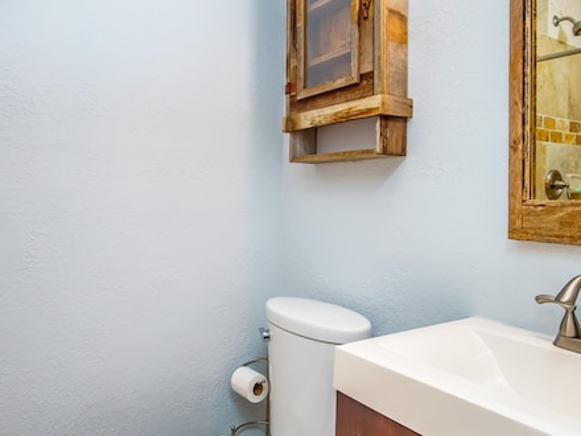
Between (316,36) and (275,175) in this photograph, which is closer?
(316,36)

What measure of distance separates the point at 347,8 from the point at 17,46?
2.90 ft

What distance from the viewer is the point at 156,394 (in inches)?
56.4

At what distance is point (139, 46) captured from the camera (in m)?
1.37

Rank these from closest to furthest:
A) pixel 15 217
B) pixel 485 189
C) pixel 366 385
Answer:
pixel 366 385
pixel 485 189
pixel 15 217

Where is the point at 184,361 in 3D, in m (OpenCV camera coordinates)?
(-0.34, 0.46, 1.48)

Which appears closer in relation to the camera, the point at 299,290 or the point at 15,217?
the point at 15,217

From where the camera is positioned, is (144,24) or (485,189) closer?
(485,189)

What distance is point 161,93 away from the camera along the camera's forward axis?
1.41 metres

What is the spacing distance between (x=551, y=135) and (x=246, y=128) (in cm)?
99

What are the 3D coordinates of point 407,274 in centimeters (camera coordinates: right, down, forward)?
(31, 15, 116)

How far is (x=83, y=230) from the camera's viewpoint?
1.31 meters

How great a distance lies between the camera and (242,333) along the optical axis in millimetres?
1586

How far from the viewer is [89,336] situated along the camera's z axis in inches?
52.1

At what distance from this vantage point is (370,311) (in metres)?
1.28

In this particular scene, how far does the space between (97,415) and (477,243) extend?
1159 mm

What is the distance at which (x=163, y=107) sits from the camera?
1.41 meters

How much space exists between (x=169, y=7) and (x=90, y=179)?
23.3 inches

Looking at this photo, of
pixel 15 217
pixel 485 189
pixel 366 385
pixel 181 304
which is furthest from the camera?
pixel 181 304

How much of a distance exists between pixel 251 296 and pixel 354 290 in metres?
0.43

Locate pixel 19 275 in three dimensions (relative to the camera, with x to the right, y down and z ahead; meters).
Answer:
(-0.71, 0.15, 1.23)

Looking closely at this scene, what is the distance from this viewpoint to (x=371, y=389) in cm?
72

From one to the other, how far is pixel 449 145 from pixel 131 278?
3.24 feet
